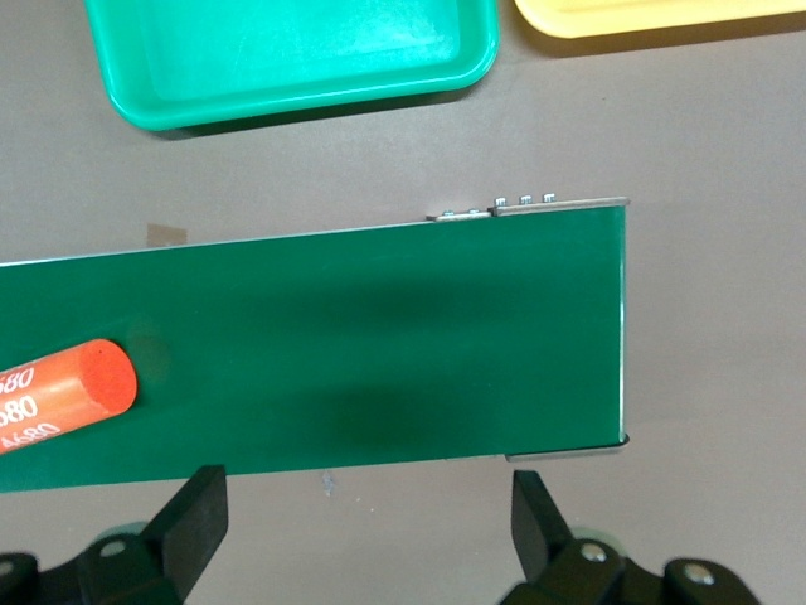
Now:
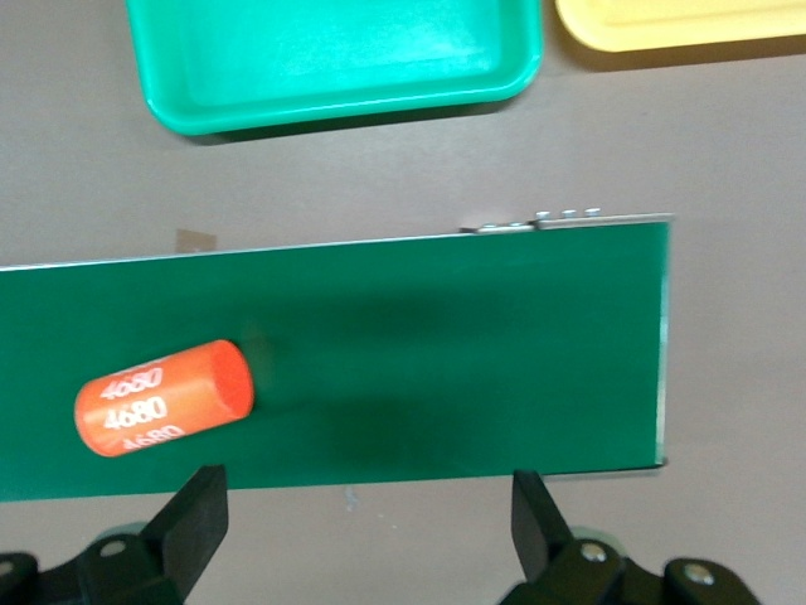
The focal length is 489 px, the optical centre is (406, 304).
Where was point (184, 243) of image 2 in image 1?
[155, 238]
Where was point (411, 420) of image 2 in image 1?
[378, 404]
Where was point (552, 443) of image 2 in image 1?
[516, 423]
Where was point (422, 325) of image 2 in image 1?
[386, 312]
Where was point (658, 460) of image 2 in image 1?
[621, 438]
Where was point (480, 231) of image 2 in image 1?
[439, 218]
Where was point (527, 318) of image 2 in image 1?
[487, 302]
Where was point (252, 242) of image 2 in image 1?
[222, 235]
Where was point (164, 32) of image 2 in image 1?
[124, 27]
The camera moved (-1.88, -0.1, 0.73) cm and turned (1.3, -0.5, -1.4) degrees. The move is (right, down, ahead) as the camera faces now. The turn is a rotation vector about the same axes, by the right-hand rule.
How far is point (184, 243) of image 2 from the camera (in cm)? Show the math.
Match in image 1: (155, 238)
Lens distortion: small
With the camera's turn undone = (155, 238) rotated by (-1.3, 0.5, 1.4) degrees = (163, 244)
Parallax in x = 163 − 184 = -21 px
Pixels from centre = 163 − 406 = -243 px
Depth = (focal length × move right − pixels from centre × move ahead) / parallax = (489 × (-1.88) − (-243) × 0.73) / (-21) = (-919.32 − (-177.39)) / (-21) = -741.93 / (-21) = 35.3 cm
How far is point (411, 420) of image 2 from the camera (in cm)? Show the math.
Match in image 1: (378, 404)
Lens distortion: small
With the camera's turn undone = (378, 404) rotated by (-1.3, 0.5, 1.4) degrees = (380, 415)
Parallax in x = 380 − 411 = -31 px
Pixels from centre = 380 − 406 = -26 px
Depth = (focal length × move right − pixels from centre × move ahead) / parallax = (489 × (-1.88) − (-26) × 0.73) / (-31) = (-919.32 − (-18.98)) / (-31) = -900.34 / (-31) = 29.0 cm
